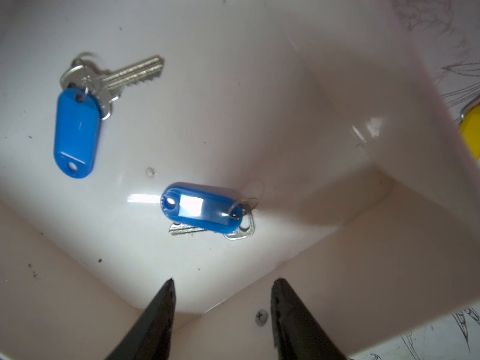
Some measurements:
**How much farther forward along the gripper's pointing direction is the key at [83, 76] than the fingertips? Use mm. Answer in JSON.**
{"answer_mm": 46}

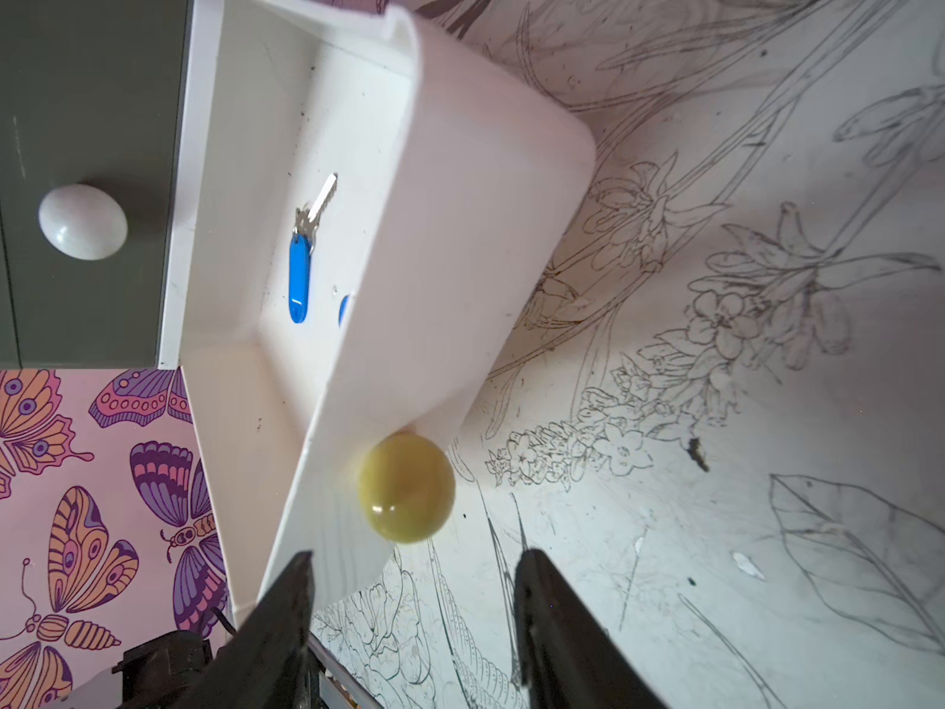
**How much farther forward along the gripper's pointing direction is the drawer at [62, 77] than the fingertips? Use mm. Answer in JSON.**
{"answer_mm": 110}

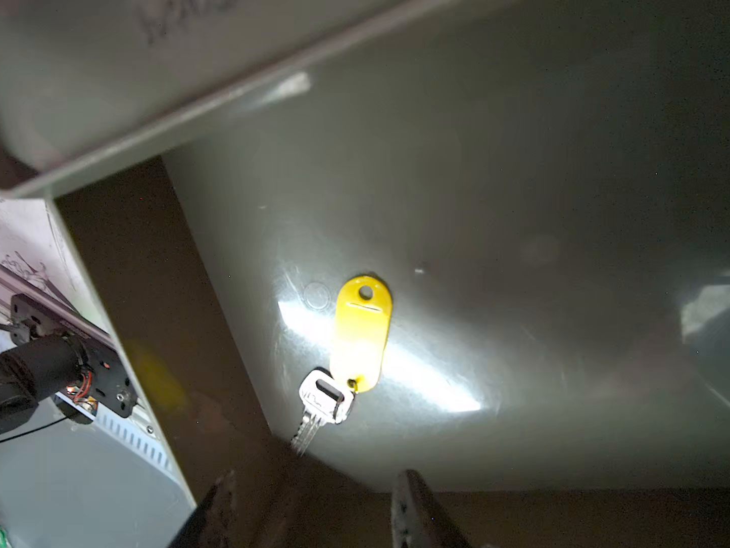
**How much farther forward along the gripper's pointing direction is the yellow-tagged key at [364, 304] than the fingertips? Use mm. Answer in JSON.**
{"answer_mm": 58}

